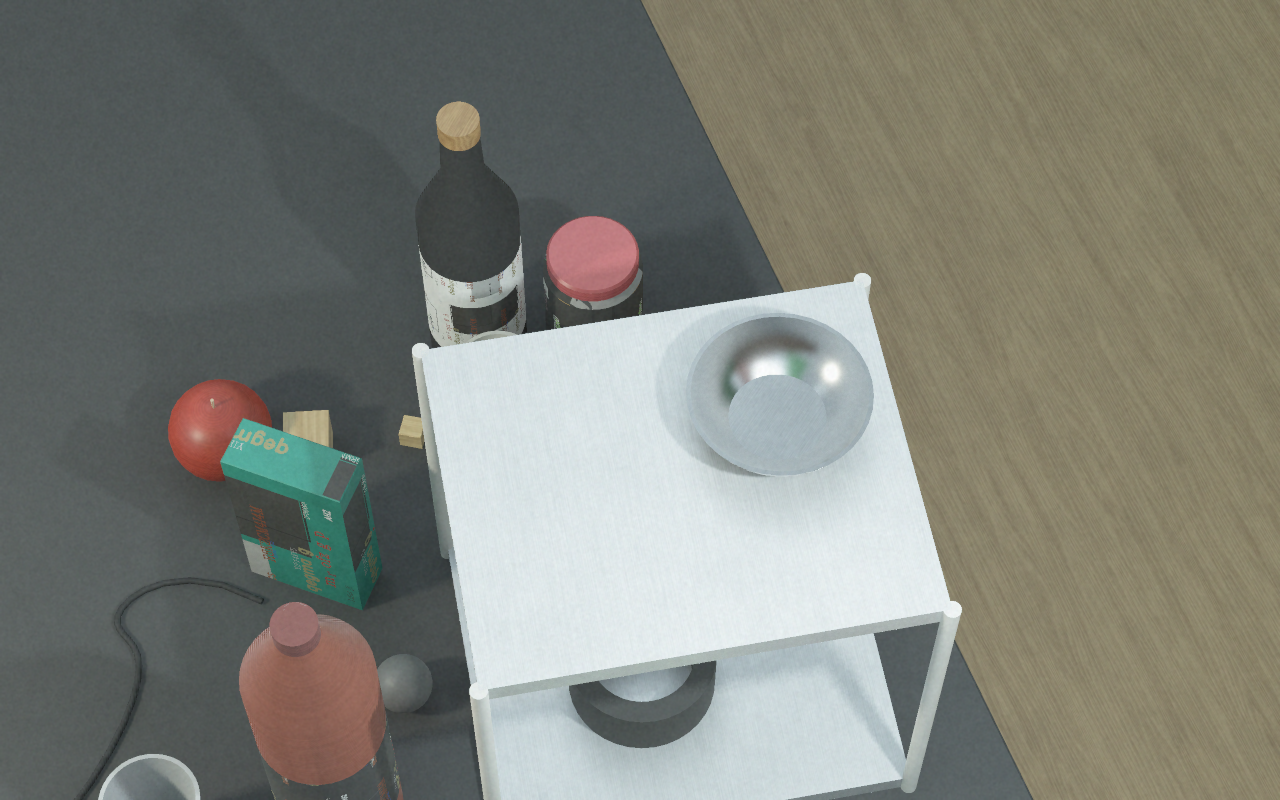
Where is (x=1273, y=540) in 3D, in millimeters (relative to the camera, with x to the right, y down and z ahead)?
(652, 145, 2680)

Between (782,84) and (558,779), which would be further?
(782,84)

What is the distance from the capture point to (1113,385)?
2.771 meters

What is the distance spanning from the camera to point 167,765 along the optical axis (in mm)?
1801

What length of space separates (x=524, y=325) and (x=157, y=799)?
0.462 m

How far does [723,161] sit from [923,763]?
3.799 feet

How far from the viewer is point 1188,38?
9.846 ft

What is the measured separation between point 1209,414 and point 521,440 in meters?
1.268

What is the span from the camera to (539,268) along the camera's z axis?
2.101 metres

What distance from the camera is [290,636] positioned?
1598mm

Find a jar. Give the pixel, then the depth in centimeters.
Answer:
(592, 273), 197.3 centimeters

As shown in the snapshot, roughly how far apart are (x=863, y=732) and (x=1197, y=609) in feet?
2.811

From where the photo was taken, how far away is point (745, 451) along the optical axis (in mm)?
1672

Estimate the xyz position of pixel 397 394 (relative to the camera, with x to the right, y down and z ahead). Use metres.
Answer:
(-0.190, -0.004, 2.042)

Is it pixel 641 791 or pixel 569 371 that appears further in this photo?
pixel 641 791

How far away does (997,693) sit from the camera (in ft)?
8.510

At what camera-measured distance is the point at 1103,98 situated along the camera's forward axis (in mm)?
2958

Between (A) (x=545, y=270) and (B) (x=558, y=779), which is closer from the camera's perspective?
(B) (x=558, y=779)

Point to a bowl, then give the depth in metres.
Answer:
(779, 394), 1.695 metres
